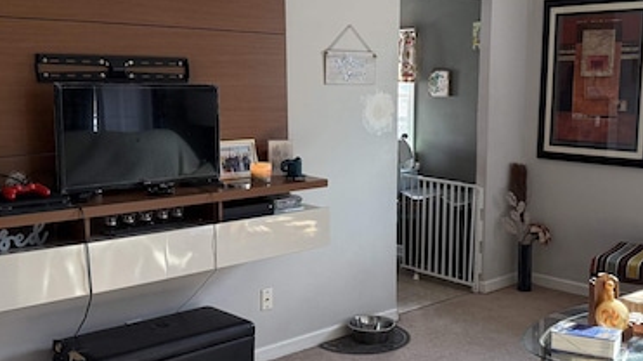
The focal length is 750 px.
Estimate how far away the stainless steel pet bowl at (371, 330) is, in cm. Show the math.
Opposite edges: (346, 325), (396, 325)
True span ≈ 28.5 cm
Span in pixels = 396 - 346 = 50 px
Distance from the camera = focal length * true span / span in pixels = 750 * 28.5 / 50 = 427.5 cm
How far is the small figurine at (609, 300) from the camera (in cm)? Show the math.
Opposite edges: (610, 274), (609, 328)
True span ≈ 22.4 cm
Span in pixels = sqrt((610 - 609)^2 + (328 - 274)^2) = 54 px
Distance from the camera = focal length * true span / span in pixels = 750 * 22.4 / 54 = 311.1 cm
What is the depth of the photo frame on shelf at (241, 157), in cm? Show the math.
Opposite edges: (238, 139), (238, 179)
True span ≈ 19.8 cm
Span in pixels = 179 - 139 = 40 px
Distance from the camera = focal length * true span / span in pixels = 750 * 19.8 / 40 = 371.2 cm
